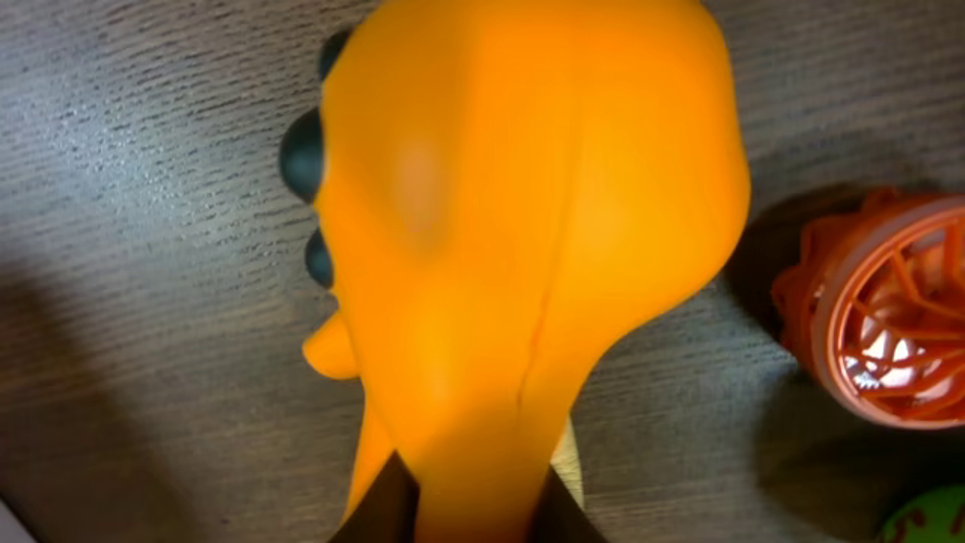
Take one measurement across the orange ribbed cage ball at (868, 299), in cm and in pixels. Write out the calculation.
True size ≈ 5.0 cm
Endpoints: (868, 195), (868, 420)
Size in pixels = 420 - 195 = 225 px
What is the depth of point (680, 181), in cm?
6.5
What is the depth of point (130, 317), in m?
0.14
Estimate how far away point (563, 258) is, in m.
0.06
